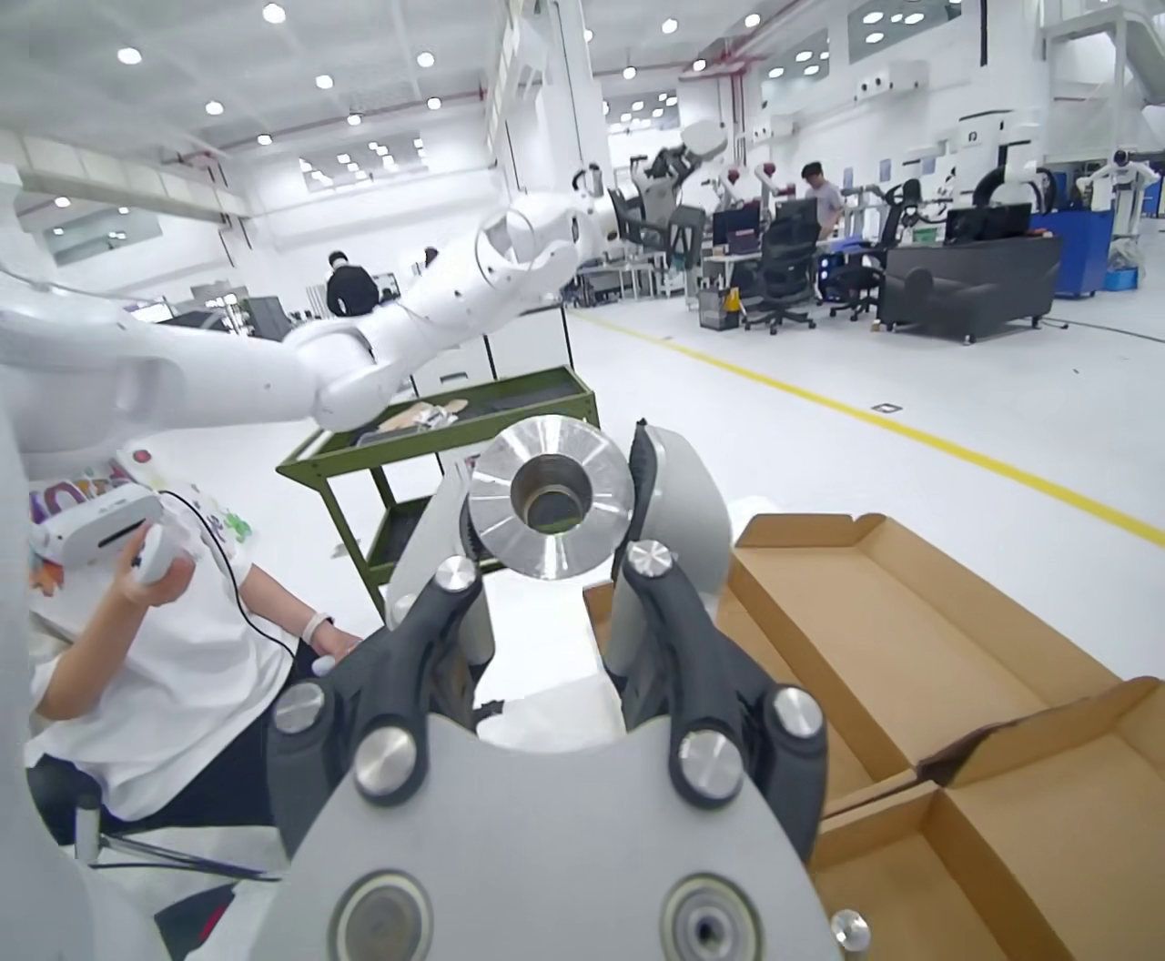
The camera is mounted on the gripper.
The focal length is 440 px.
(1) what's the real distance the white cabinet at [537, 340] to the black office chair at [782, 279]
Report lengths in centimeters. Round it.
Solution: 333
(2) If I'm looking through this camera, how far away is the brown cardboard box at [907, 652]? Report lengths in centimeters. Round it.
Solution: 43
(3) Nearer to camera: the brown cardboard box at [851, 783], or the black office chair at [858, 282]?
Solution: brown cardboard box
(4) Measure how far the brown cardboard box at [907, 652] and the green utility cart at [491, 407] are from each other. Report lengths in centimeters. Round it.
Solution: 103
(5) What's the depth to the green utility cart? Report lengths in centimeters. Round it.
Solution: 121
